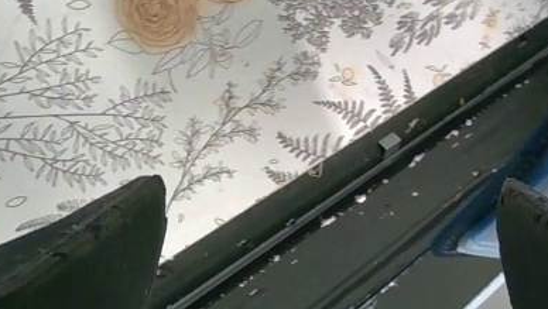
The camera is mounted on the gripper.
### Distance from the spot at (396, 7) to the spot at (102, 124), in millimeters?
186 mm.

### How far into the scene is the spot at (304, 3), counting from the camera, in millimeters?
330 mm.

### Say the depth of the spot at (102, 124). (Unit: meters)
0.287 m.

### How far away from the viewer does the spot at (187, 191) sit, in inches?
12.3 in.

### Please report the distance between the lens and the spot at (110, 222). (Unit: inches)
4.6 in.

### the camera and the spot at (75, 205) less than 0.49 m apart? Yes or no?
Yes.

